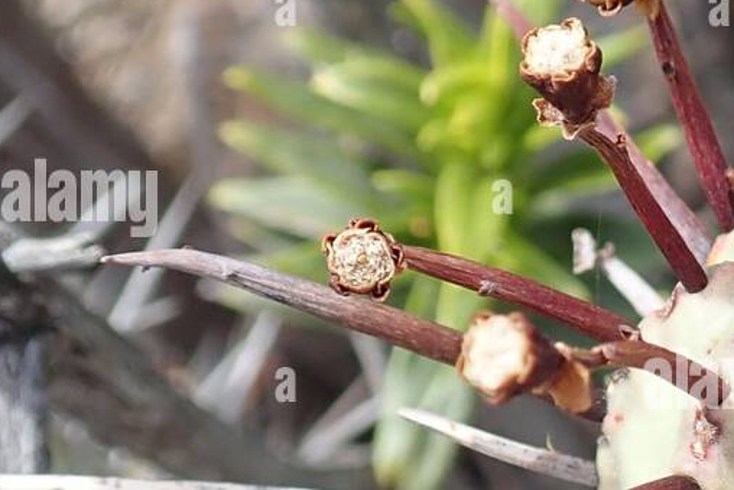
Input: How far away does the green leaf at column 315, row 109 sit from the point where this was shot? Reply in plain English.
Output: The green leaf at column 315, row 109 sits 0.271 m from the camera.
